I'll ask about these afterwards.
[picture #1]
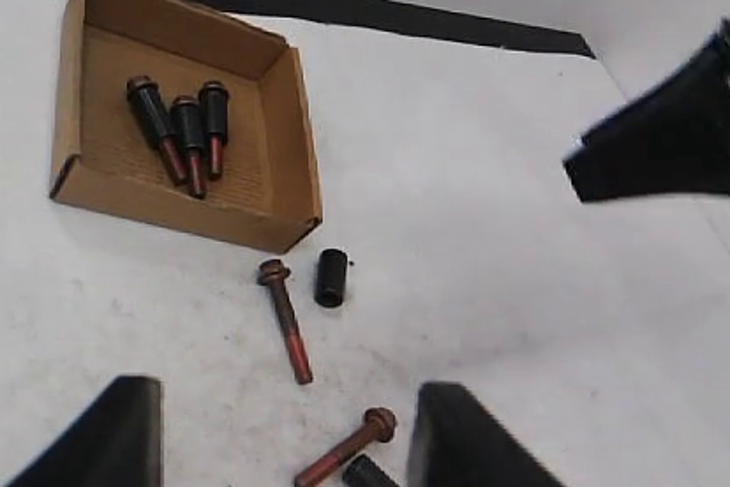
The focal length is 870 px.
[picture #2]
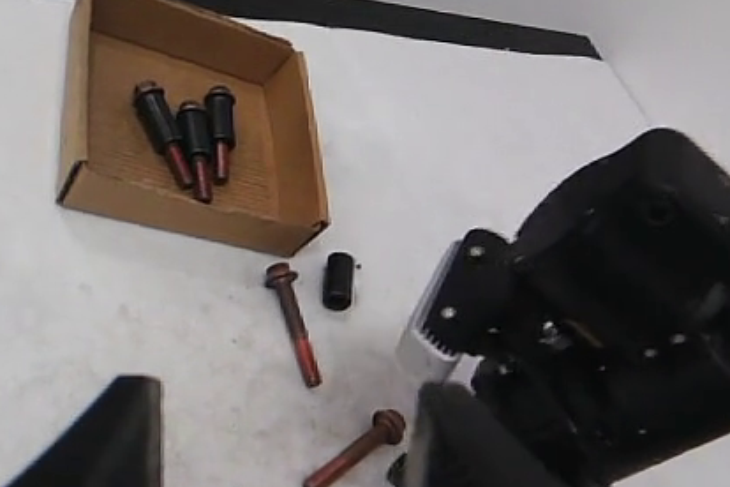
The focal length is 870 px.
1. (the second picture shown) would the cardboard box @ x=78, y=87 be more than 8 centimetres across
Yes
